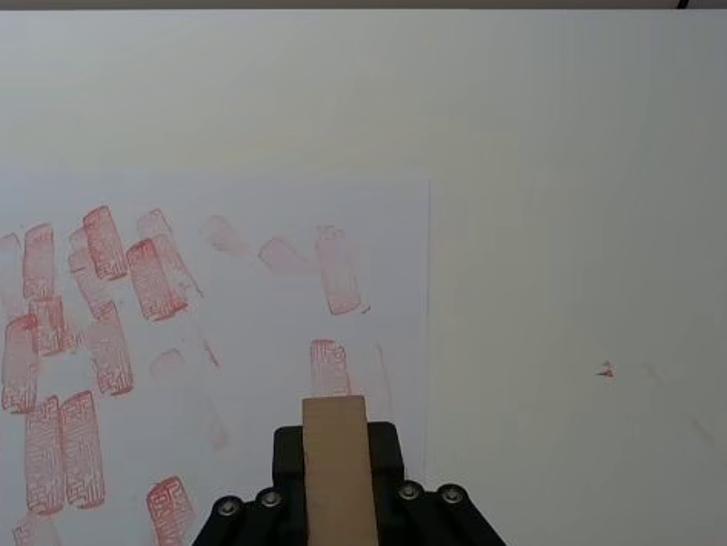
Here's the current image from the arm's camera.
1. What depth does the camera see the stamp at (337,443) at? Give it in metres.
0.159 m.
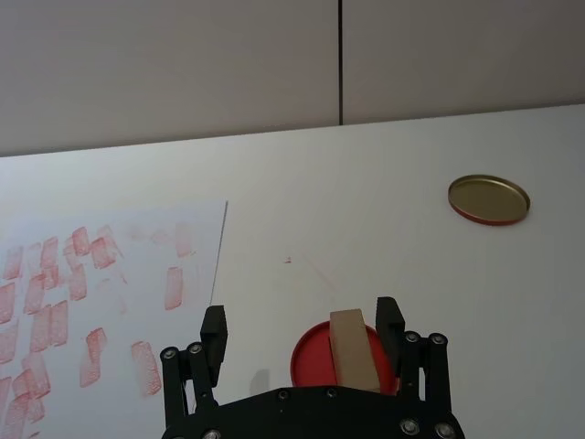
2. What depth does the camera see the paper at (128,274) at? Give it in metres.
0.298 m.
